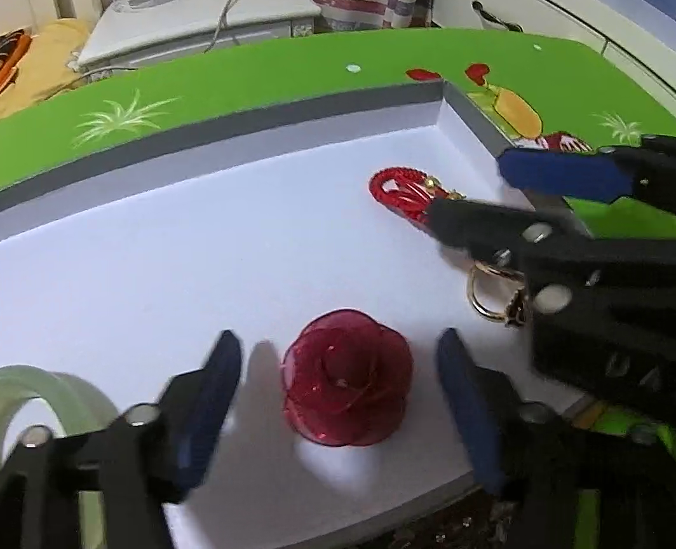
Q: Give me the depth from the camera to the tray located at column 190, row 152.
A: Looks like 17.1 centimeters.
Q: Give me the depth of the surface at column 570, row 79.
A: Looks like 28.2 centimeters.
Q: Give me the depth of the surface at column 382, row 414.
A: Looks like 11.7 centimeters.
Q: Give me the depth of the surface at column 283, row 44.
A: Looks like 27.1 centimeters.
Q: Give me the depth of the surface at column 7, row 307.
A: Looks like 13.7 centimeters.
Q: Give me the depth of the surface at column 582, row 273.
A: Looks like 7.5 centimeters.
